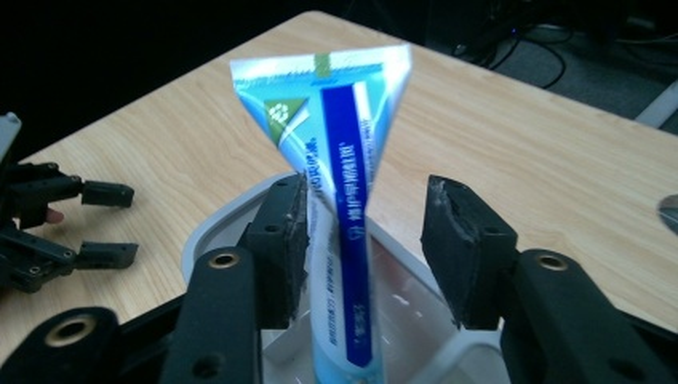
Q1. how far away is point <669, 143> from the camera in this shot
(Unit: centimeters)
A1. about 29.9 centimeters

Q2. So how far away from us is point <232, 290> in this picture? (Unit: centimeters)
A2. about 6.1 centimeters

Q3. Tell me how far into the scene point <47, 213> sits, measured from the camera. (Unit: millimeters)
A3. about 294 millimeters

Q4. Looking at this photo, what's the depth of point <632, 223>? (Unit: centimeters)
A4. about 25.6 centimeters

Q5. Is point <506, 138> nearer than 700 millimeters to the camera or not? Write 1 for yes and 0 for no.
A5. 1

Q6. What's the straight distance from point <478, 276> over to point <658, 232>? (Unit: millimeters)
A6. about 266 millimeters

